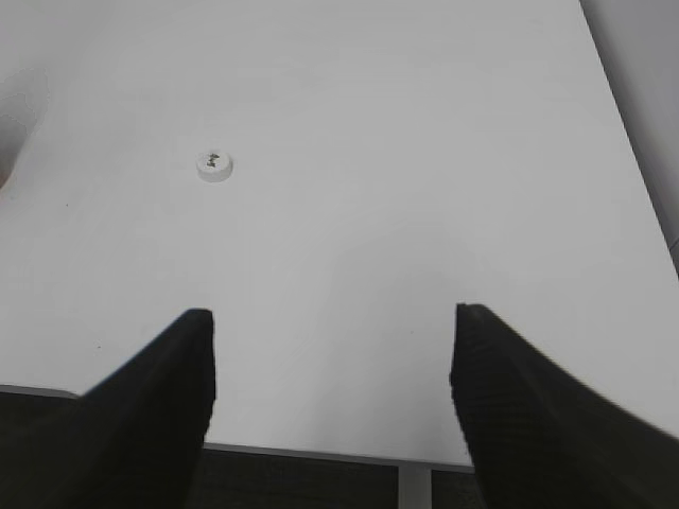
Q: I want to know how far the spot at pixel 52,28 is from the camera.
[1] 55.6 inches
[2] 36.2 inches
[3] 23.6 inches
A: 3
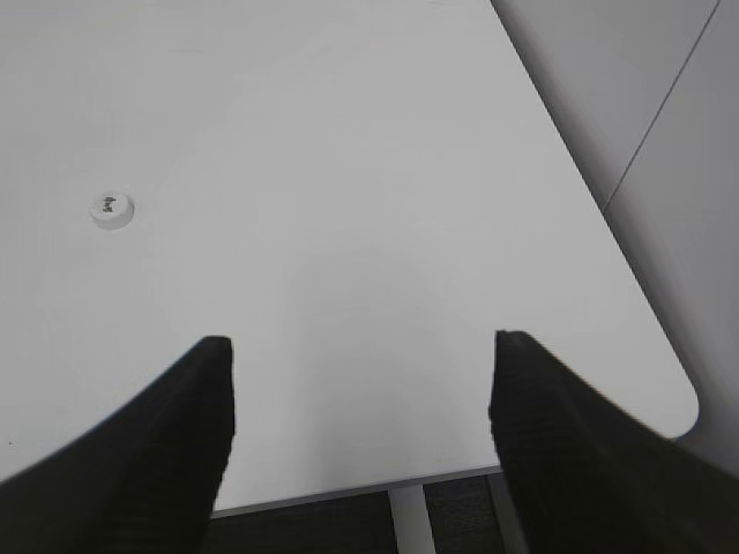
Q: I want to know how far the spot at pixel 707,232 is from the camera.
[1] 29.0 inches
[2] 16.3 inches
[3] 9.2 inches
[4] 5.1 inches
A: 2
